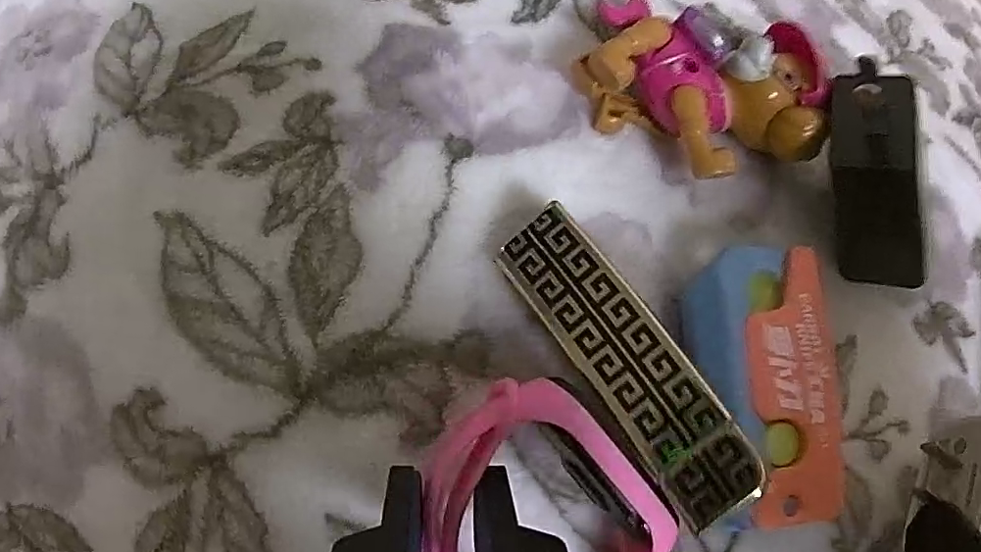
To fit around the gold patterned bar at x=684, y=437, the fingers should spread two centimetres.
